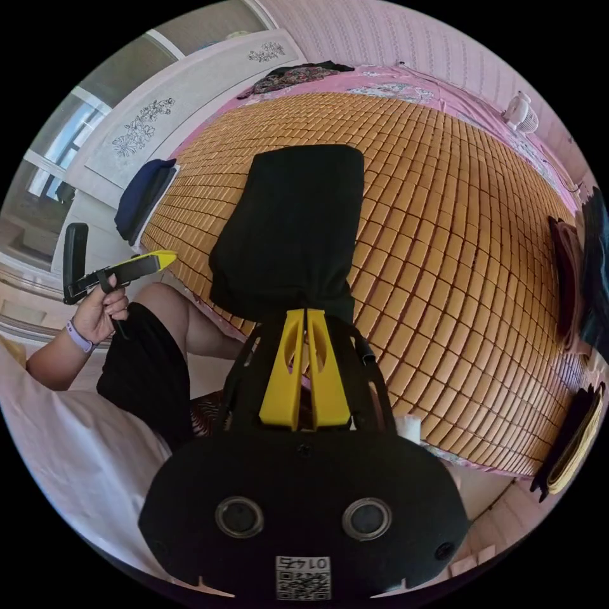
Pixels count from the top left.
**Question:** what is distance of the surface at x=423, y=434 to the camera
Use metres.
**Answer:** The distance between the lens and the surface at x=423, y=434 is 0.162 m.

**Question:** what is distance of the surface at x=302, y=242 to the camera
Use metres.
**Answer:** The camera sees the surface at x=302, y=242 at a depth of 0.228 m.

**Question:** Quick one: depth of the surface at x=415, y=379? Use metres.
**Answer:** The picture puts the surface at x=415, y=379 at a depth of 0.177 m.

